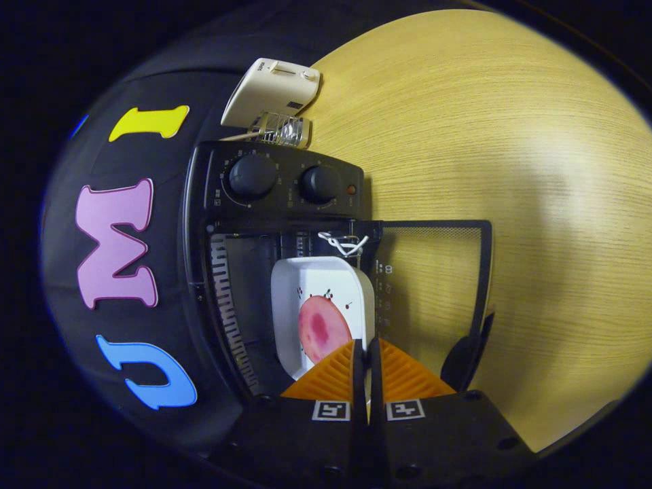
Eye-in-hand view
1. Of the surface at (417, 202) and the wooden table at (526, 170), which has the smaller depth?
the wooden table at (526, 170)
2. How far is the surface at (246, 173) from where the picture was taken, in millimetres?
roughly 153 mm
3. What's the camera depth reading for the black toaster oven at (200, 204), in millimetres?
roughly 139 mm
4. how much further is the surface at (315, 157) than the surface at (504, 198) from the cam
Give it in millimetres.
roughly 67 mm
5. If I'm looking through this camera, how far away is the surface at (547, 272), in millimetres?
roughly 100 mm
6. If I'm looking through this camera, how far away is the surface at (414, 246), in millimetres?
roughly 197 mm
